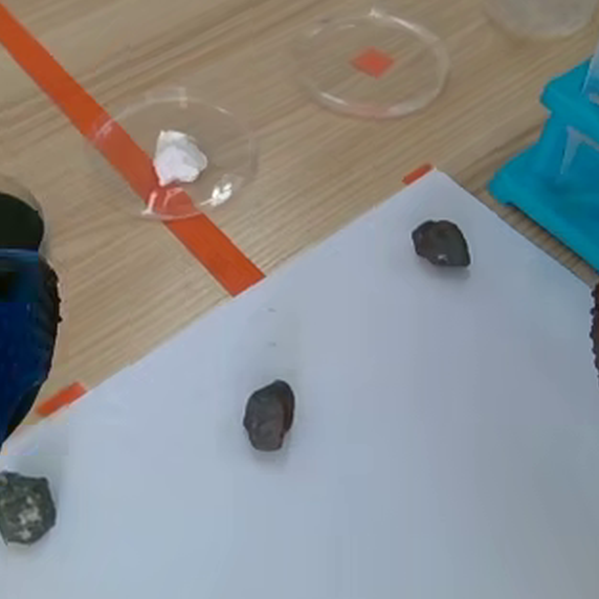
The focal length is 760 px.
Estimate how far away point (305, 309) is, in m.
0.352
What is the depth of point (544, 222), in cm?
37.4
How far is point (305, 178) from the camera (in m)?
0.400
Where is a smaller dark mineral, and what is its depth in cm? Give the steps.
Pixel: (20, 500)
Endpoints: (13, 474), (32, 542)
Apparent span = sqrt((32 - 13)^2 + (542 - 474)^2) = 71 px
Real span: about 2.7 cm
Distance = focal length * real span / apparent span = 760 * 2.7 / 71 = 28.9 cm
